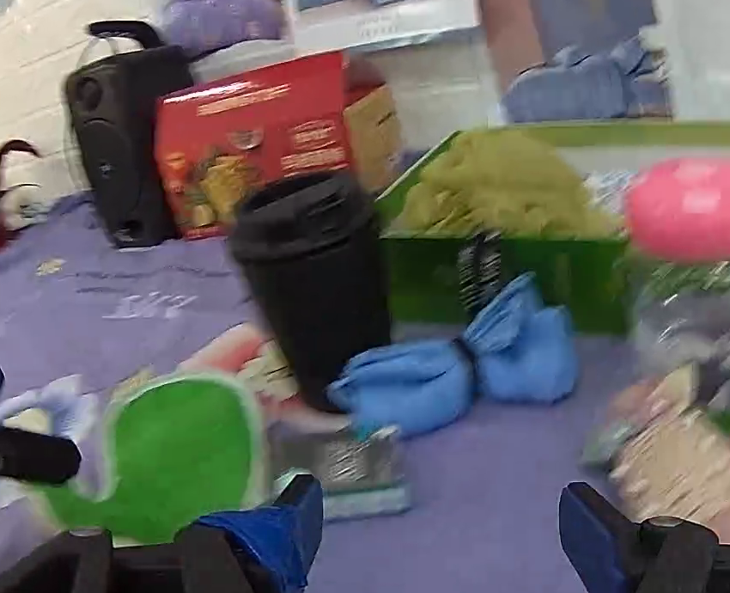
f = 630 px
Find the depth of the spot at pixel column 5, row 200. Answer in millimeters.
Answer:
853 mm
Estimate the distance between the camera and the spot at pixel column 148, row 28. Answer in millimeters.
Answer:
708 mm
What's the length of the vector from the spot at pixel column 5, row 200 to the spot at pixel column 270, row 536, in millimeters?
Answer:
944 mm
